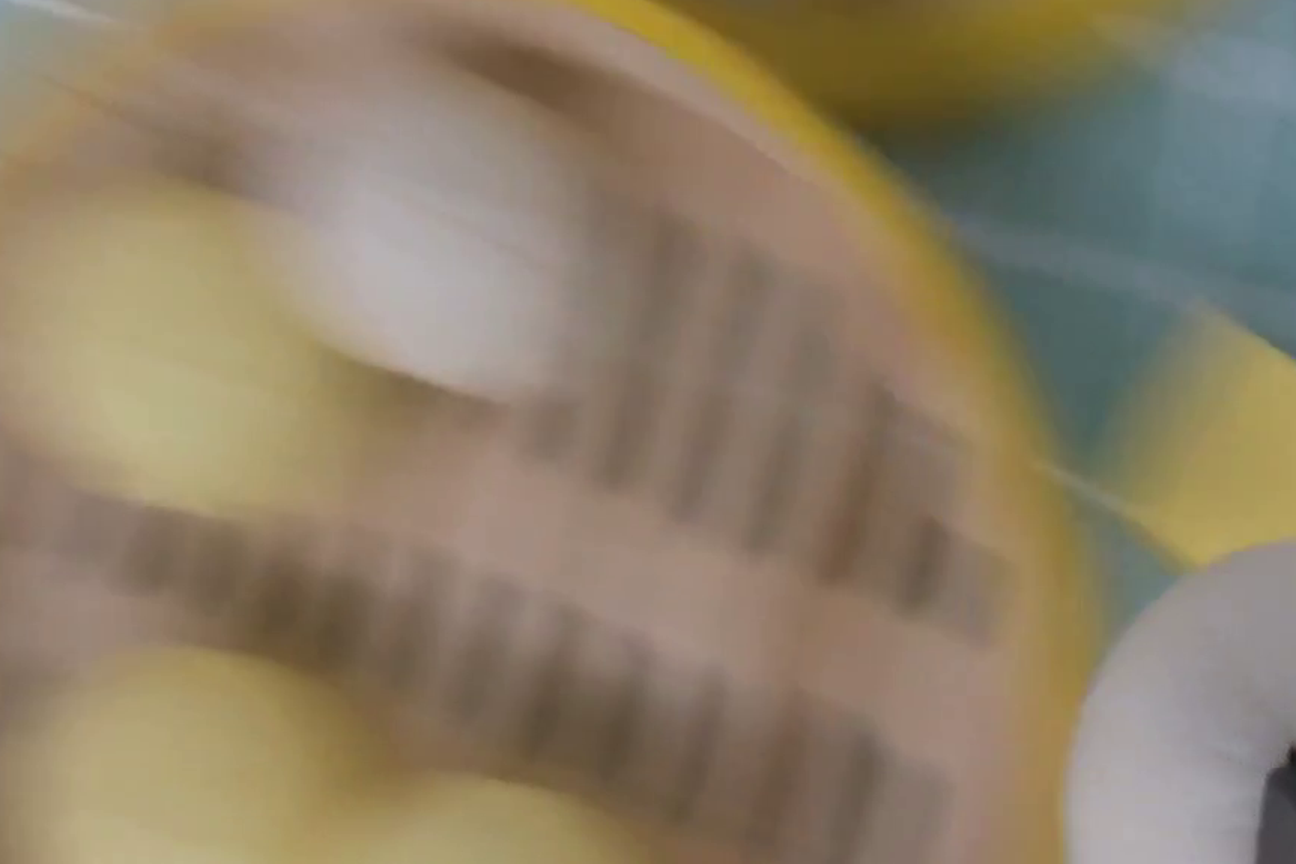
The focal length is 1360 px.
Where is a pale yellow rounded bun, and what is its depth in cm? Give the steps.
Location: (167, 374)
Edges: (60, 208), (267, 507)
Apparent size = sqrt((267 - 60)^2 + (507 - 208)^2) = 364 px
Actual size ≈ 6.6 cm
Depth = focal length * actual size / apparent size = 1360 * 6.6 / 364 = 24.7 cm
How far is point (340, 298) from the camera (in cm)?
24.3
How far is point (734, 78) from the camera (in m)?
0.223
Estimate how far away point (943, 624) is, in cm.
24.6
